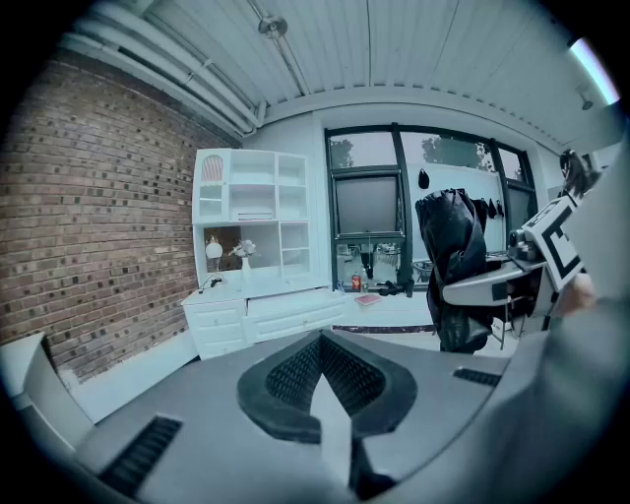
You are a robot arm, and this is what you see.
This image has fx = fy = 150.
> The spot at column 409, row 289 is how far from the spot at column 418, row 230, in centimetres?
~69.8 cm.
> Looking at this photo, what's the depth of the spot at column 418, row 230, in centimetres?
~154.2 cm.
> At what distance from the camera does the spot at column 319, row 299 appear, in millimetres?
~847 mm.
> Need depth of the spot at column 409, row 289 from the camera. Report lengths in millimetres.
~1525 mm.
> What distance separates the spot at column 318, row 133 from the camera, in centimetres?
~142.3 cm.
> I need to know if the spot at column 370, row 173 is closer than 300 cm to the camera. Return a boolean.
True
